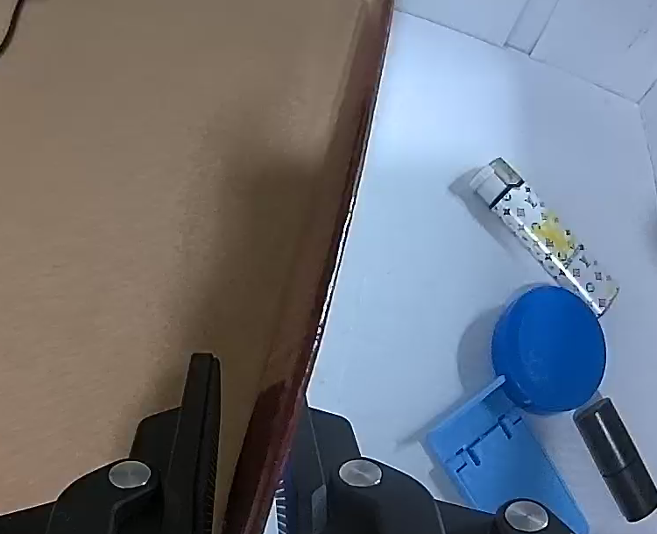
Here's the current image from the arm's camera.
Q: Report the depth value at point [49, 154].
A: approx. 19.8 cm
Q: How far into the scene is point [455, 28], counting from the camera?
A: approx. 28.0 cm
Q: please estimate depth for point [587, 371]
A: approx. 19.1 cm
